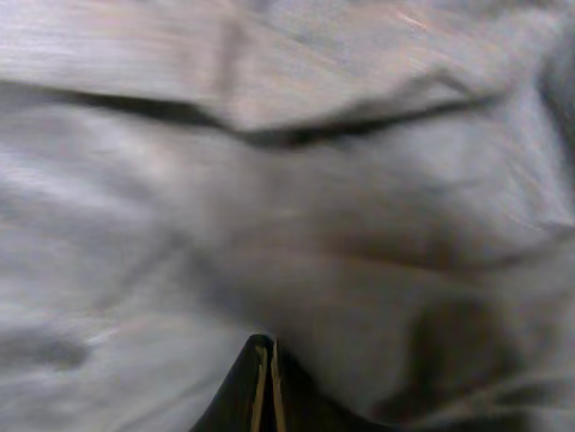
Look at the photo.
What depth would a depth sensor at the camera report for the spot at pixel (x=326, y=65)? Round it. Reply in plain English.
The camera depth at the spot at pixel (x=326, y=65) is 12 cm.
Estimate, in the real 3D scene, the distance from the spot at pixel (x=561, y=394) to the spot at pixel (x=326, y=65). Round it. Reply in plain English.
The distance separating the spot at pixel (x=561, y=394) and the spot at pixel (x=326, y=65) is roughly 14 cm.
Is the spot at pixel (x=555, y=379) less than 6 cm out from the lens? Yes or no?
No.
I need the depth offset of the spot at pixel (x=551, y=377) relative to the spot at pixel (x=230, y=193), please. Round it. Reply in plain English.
Seen from the camera, the spot at pixel (x=551, y=377) lies further off than the spot at pixel (x=230, y=193) by about 3 cm.
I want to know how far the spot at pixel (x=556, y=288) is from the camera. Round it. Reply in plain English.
The camera's distance to the spot at pixel (x=556, y=288) comes out to 14 cm.
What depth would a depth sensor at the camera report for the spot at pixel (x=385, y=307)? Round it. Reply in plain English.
The estimated depth of the spot at pixel (x=385, y=307) from the camera is 12 cm.
